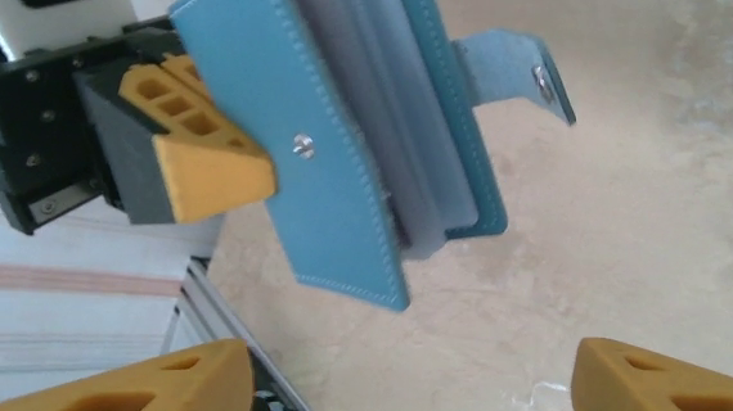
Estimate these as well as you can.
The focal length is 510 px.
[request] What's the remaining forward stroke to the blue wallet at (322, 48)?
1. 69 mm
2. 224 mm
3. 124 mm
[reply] 1
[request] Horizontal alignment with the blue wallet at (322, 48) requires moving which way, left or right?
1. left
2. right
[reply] 1
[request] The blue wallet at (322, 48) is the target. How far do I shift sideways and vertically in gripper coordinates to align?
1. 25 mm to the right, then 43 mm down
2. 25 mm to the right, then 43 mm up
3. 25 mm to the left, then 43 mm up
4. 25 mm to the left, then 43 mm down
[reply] 3
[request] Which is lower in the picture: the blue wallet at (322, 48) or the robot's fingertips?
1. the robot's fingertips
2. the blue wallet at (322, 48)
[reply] 1
